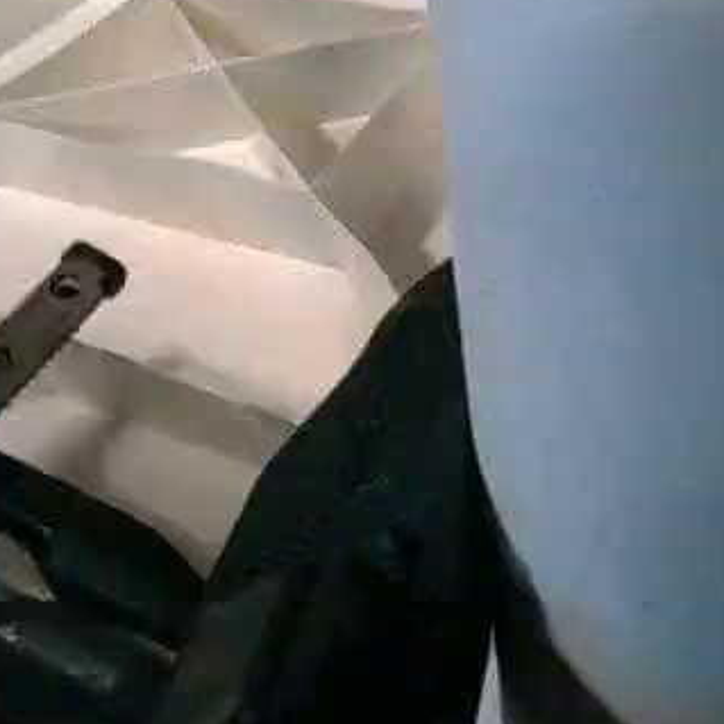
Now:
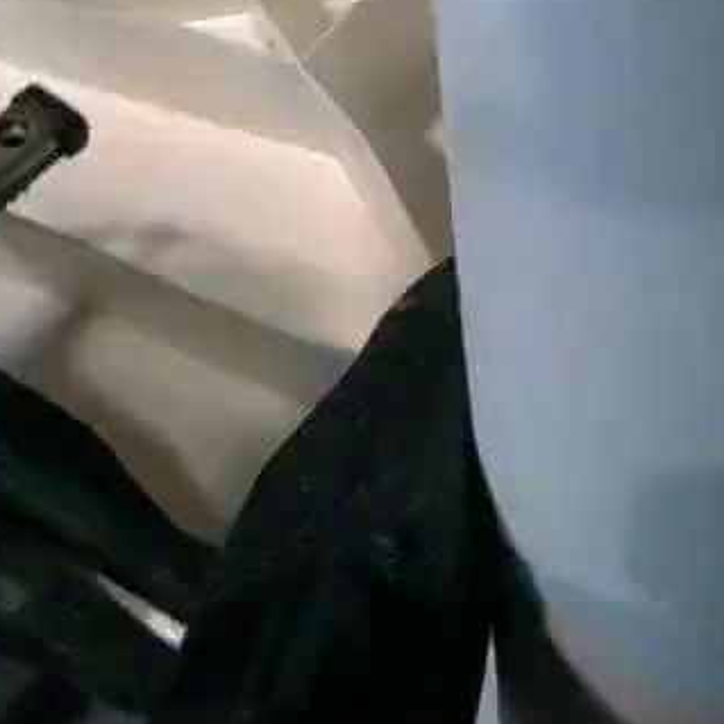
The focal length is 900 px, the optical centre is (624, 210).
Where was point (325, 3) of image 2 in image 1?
[329, 133]
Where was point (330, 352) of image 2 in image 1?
hidden
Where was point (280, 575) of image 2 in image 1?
on the gripper
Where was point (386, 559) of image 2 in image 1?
on the gripper
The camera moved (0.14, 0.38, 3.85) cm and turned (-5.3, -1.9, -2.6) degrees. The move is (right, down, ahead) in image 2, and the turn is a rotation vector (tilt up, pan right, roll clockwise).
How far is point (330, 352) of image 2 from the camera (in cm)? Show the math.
Match in image 1: hidden, so can't triangulate
Depth by eye ≈ 24.3 cm
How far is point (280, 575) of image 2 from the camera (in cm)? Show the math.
Match in image 1: it moves with the camera, so can't triangulate
Depth by eye ≈ 5.9 cm
